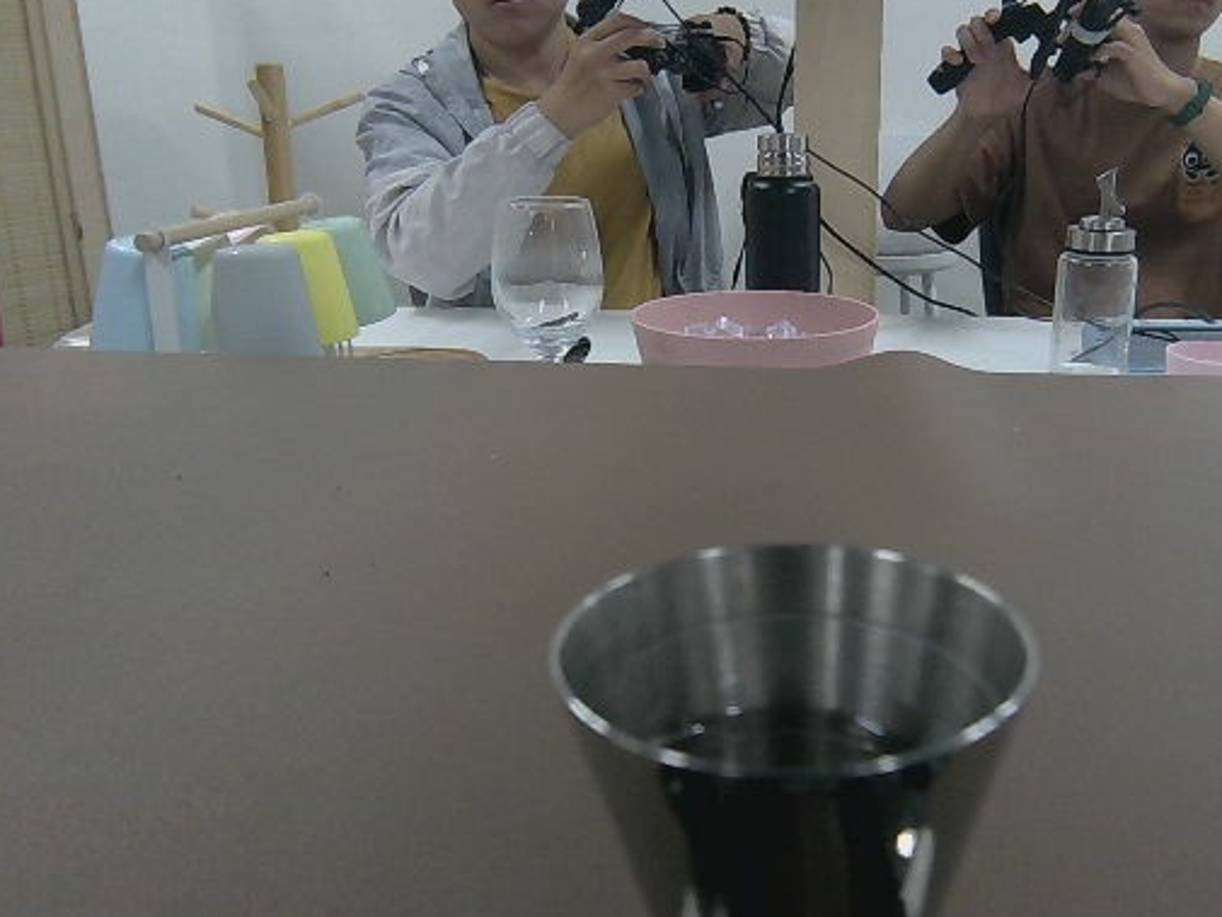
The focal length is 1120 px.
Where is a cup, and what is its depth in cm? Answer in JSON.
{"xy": [794, 712], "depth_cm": 13.3}
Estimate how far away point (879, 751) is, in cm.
12.8
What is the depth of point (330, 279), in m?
0.862
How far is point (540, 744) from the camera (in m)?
0.300
